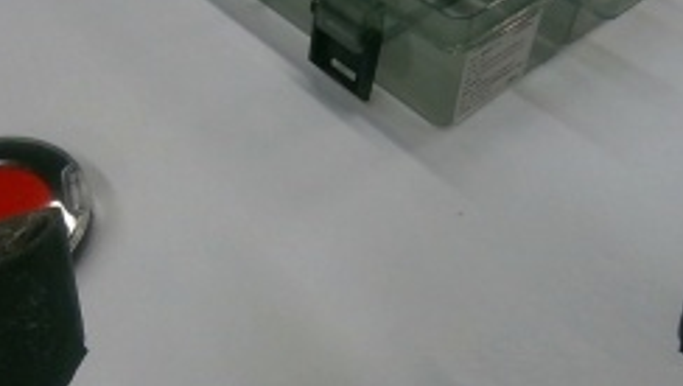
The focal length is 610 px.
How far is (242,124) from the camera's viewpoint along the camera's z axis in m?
0.20

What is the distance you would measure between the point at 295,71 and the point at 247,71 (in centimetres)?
1.7

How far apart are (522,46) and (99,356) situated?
0.500 ft

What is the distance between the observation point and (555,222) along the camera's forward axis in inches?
6.77

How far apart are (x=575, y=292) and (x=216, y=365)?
9.3cm

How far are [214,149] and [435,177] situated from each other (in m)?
0.07

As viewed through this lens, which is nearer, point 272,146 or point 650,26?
point 272,146

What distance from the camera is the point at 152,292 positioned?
0.521 ft

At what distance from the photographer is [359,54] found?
190mm

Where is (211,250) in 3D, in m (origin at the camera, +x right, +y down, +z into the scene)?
(-0.036, 0.016, 0.167)

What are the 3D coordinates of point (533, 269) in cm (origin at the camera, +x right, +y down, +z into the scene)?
(5.1, 2.1, 16.2)

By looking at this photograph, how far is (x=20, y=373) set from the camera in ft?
0.23

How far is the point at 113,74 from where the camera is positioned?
0.21 m

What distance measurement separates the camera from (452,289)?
0.16 meters

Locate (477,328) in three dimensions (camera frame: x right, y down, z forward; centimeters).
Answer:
(3.4, 3.4, 15.1)

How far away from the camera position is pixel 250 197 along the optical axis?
179 mm

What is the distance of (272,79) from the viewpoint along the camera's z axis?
21.2 cm

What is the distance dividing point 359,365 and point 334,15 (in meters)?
0.11

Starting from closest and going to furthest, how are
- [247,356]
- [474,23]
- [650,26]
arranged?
[247,356] < [474,23] < [650,26]

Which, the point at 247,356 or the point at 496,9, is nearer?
the point at 247,356

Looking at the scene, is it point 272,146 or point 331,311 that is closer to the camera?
point 331,311

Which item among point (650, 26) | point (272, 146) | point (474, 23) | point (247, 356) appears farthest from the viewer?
point (650, 26)
